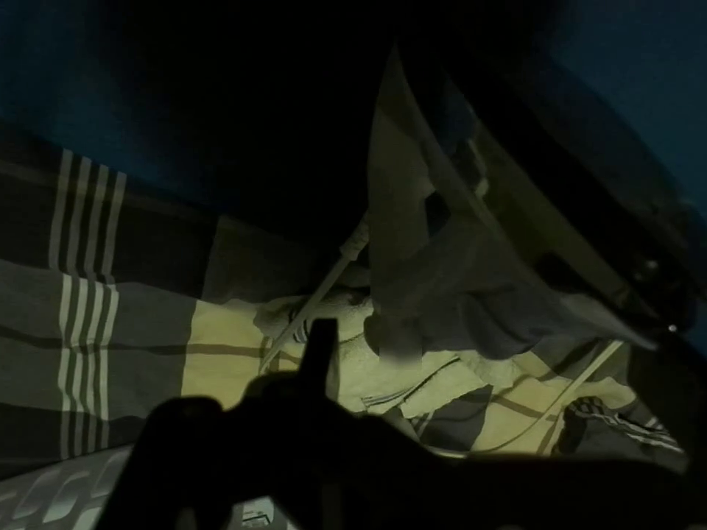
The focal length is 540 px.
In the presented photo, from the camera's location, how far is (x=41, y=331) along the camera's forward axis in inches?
16.24

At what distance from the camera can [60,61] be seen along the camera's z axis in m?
0.308

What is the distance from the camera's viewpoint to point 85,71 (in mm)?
312

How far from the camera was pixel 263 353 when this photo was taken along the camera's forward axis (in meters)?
0.479

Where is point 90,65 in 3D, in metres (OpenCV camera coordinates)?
(-0.146, -0.111, 0.310)

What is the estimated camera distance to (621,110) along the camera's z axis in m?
0.347

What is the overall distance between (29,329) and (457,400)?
36.7cm

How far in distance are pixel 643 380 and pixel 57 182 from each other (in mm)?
342

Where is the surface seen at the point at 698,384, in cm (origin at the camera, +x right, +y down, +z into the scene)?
(8.1, 2.8, 12.2)

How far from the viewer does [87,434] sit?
0.482 m

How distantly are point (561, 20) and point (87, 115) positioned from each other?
284mm

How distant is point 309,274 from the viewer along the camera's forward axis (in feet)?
1.316

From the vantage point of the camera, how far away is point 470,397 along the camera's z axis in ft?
1.715

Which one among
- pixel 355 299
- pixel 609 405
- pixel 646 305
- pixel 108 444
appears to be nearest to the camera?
pixel 646 305

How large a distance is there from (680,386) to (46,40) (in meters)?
0.336

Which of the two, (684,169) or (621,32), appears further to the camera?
(684,169)

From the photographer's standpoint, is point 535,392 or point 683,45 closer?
point 683,45

